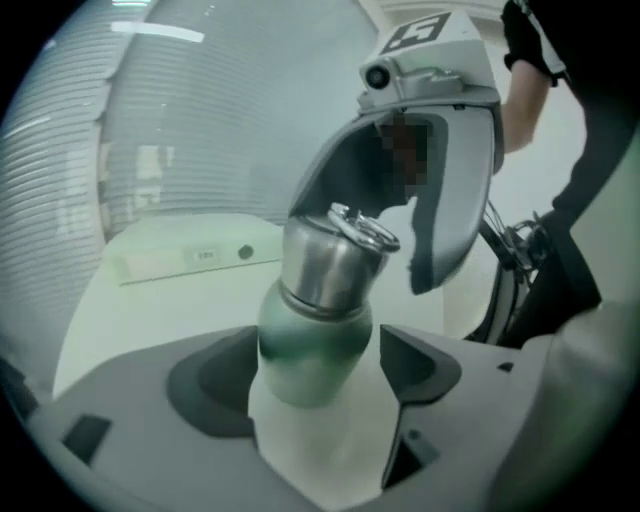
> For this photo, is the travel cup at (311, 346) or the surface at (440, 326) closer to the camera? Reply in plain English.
The closer one is the travel cup at (311, 346).
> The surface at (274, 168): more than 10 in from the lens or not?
Yes
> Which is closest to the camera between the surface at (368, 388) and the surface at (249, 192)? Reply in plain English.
The closer one is the surface at (368, 388).
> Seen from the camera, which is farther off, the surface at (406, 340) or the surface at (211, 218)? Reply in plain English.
The surface at (211, 218), by depth.
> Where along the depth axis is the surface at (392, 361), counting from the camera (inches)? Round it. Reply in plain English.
Looks like 3 in.
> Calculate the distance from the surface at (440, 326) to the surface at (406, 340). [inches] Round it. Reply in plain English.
approx 9 in
